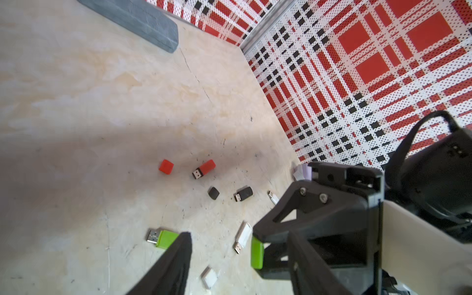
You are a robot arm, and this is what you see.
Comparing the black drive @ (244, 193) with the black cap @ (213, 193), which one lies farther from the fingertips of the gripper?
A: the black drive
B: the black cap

A

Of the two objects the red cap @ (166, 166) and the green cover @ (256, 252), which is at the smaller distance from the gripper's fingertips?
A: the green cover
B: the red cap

A

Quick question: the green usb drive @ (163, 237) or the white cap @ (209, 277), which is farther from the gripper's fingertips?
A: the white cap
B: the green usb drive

A

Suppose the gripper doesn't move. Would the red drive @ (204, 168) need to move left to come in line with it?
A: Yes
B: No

B

